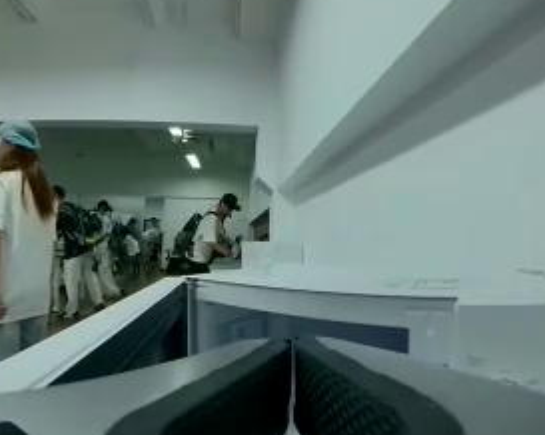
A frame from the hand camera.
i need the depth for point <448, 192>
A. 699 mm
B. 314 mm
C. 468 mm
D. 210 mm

A

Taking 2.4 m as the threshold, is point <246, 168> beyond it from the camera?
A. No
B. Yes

B

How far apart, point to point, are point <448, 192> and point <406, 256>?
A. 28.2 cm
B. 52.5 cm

A

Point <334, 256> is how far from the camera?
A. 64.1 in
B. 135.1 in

A

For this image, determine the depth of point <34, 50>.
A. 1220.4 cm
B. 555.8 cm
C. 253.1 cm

C

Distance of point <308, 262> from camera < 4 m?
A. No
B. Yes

B

